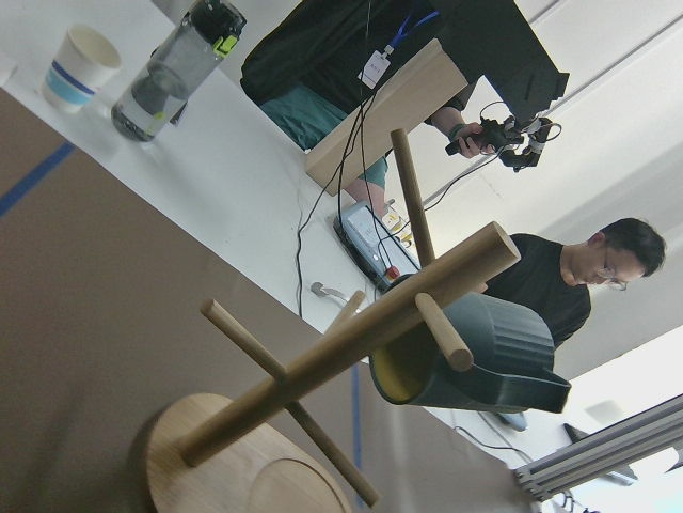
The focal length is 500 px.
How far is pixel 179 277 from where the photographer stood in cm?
48.6

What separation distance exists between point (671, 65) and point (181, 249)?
2.395 meters

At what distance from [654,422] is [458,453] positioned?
0.278m

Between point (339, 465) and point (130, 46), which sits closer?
point (339, 465)

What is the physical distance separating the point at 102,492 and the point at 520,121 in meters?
1.050

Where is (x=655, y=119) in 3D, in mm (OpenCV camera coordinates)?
(1420, -634, 2237)

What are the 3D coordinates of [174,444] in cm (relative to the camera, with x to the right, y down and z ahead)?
(-12.5, 13.8, 37.0)

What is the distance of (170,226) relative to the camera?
0.518m

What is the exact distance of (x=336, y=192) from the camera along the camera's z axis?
3.858 ft

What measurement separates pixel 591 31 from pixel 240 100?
1.736 meters

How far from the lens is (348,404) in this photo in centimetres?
58.0

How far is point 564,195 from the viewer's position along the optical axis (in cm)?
249.0

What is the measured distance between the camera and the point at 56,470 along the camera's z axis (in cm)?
30.5

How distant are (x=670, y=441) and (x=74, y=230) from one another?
30.91 inches

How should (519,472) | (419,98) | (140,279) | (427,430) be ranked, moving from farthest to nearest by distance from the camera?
(419,98) > (519,472) > (427,430) > (140,279)

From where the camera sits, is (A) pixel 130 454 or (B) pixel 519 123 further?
(B) pixel 519 123

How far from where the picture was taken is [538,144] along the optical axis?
3.846 ft

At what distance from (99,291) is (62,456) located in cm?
13.8

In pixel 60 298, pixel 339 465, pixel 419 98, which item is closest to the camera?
pixel 339 465

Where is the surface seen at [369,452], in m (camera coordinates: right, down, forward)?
(0.031, 0.217, 0.557)

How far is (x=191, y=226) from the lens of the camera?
2.341ft

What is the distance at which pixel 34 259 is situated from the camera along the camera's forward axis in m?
0.377

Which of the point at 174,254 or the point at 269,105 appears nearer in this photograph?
the point at 174,254
